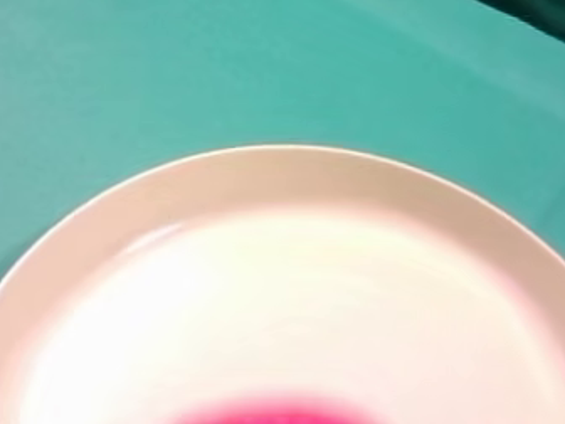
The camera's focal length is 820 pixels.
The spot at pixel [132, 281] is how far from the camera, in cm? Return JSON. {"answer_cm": 25.6}
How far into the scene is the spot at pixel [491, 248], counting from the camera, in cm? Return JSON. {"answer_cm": 27.3}
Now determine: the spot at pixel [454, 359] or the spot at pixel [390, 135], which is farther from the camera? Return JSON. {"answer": "spot at pixel [390, 135]"}
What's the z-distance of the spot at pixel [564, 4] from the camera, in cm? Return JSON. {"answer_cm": 39.5}
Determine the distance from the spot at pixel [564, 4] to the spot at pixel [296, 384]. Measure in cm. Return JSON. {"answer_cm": 25.0}
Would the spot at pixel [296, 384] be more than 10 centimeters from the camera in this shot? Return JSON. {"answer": true}
